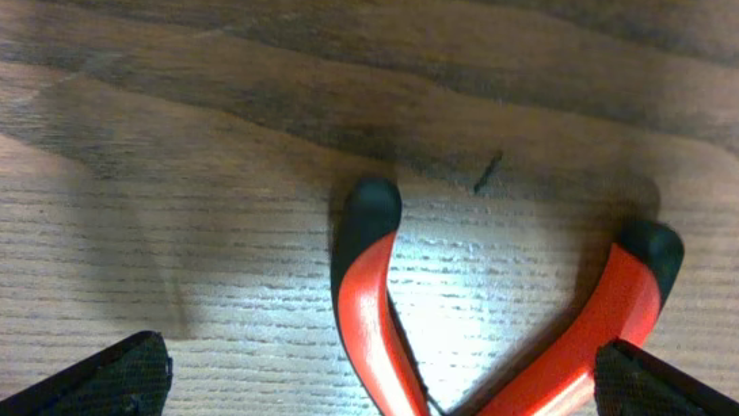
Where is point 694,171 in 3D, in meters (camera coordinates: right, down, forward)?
(0.071, -0.008, 0.093)

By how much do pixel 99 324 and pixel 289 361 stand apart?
0.147 feet

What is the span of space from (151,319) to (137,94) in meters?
0.052

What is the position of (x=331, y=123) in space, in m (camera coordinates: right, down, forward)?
(-0.007, -0.017, 0.088)

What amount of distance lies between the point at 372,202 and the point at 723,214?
81 millimetres

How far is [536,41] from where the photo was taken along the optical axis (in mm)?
82

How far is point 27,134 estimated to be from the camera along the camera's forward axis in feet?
0.289

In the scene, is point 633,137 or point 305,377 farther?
point 305,377

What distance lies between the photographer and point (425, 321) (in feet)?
0.346

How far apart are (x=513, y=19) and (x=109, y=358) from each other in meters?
0.096

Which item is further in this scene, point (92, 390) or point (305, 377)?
point (305, 377)

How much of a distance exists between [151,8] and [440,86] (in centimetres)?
5.5

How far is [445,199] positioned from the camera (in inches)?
3.72

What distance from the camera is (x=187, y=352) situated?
108mm

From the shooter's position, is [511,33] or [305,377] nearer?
[511,33]

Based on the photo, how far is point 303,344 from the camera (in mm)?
108

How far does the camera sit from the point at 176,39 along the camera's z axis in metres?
0.082

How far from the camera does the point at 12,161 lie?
0.296ft

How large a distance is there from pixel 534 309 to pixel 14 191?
0.385 ft

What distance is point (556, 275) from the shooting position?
0.334 feet

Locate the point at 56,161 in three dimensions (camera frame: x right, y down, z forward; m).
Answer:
(-0.063, -0.009, 0.090)
